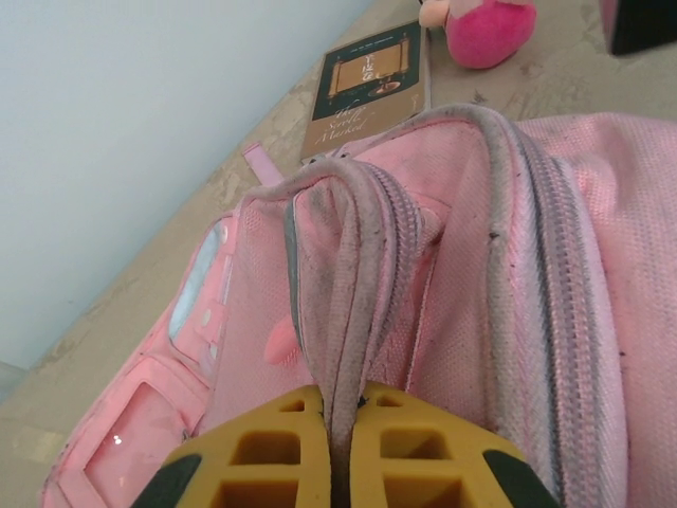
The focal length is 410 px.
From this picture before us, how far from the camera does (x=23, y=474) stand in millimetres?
385

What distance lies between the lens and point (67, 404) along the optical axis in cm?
41.3

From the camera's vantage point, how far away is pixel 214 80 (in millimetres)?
560

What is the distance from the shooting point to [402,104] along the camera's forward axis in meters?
0.44

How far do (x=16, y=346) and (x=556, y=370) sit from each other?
627 mm

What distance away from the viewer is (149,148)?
53.3cm

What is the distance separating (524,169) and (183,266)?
424mm

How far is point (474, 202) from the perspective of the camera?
10.5 cm

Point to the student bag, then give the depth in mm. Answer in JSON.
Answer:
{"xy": [549, 265], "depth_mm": 90}

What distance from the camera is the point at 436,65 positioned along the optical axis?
19.02 inches

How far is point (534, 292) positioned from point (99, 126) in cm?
53.1

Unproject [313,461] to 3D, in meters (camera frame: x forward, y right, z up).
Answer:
(0.061, -0.003, -0.031)

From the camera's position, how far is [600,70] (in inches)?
14.97

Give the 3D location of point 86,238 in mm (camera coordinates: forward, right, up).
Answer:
(519, -315, 16)

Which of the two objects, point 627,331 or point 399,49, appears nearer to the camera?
point 627,331

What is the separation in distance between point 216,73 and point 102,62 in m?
0.14

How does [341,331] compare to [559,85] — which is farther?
[559,85]

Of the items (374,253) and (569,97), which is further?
(569,97)
